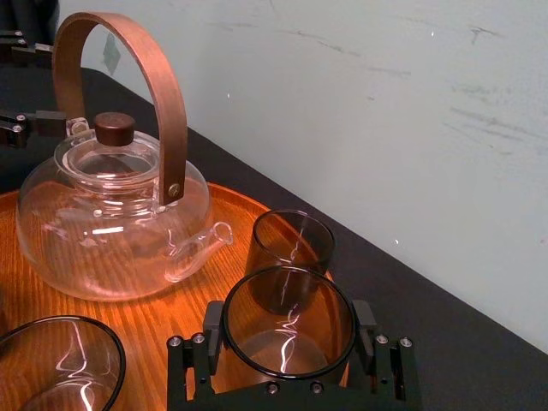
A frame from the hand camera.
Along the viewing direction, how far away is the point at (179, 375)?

The distance from the camera to the point at (179, 375) is 13.8 cm.

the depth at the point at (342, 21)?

From the lens, the point at (342, 21) is about 33.7 cm away.

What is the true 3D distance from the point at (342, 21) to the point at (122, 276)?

The point at (342, 21) and the point at (122, 276) are 31.1 cm apart.

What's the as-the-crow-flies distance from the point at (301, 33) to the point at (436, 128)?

The distance of the point at (301, 33) from the point at (436, 128) is about 18.2 cm.

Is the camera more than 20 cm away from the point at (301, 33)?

yes

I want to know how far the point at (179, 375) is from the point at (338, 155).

The estimated distance from the point at (338, 155) to the point at (179, 375) is 30.3 cm.

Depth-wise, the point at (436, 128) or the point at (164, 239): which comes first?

Measured from the camera, the closer of the point at (436, 128) and the point at (164, 239) is the point at (164, 239).

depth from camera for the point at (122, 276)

From the lens, the point at (122, 276) is about 22.5 cm away.

